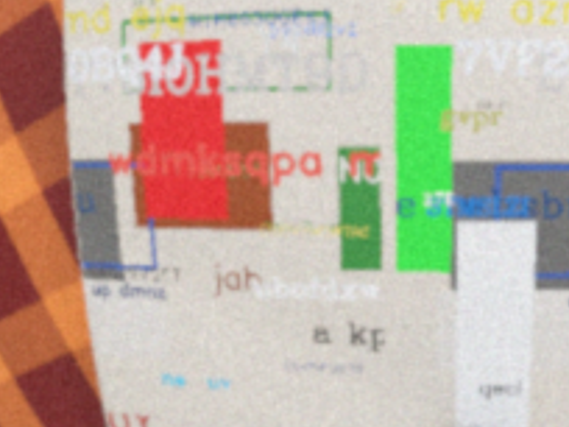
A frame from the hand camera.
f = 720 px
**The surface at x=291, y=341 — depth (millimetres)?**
179mm

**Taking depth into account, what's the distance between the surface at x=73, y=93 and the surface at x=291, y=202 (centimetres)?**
6.3cm

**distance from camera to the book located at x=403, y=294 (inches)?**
6.7in

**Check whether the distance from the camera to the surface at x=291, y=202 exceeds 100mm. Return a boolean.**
true

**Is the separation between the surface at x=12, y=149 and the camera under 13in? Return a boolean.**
true

